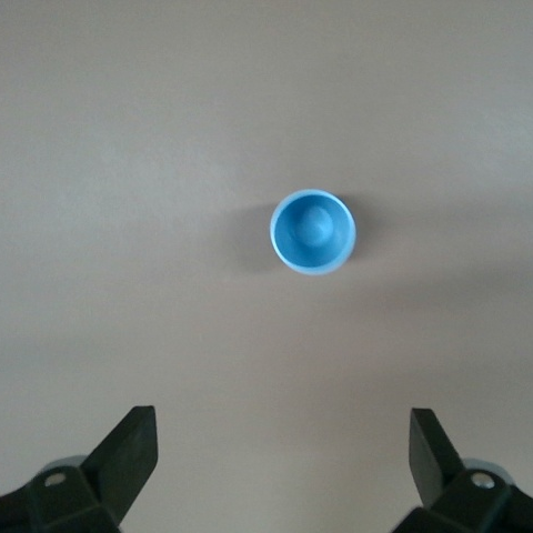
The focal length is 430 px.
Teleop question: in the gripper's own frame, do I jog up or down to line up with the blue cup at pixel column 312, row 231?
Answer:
You'd move up.
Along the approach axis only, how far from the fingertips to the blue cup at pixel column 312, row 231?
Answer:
Still 33.6cm.
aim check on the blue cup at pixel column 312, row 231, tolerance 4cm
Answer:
No
